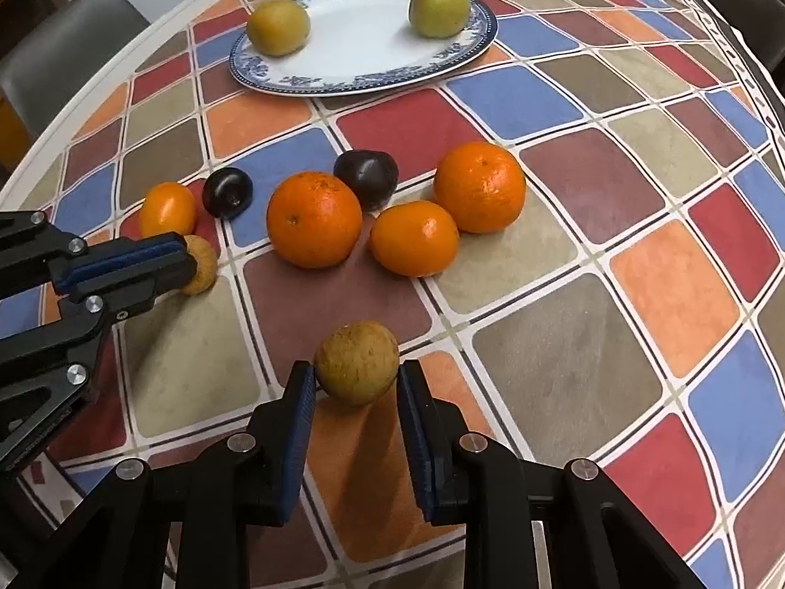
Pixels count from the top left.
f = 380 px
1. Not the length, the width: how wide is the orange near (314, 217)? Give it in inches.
Roughly 1.6 in.
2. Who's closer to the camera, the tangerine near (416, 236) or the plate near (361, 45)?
I'd say the tangerine.
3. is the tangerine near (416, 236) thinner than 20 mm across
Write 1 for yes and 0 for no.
0
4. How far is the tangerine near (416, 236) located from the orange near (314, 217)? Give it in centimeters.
Just about 4.0 cm.
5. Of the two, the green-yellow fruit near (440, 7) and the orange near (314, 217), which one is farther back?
Probably the green-yellow fruit.
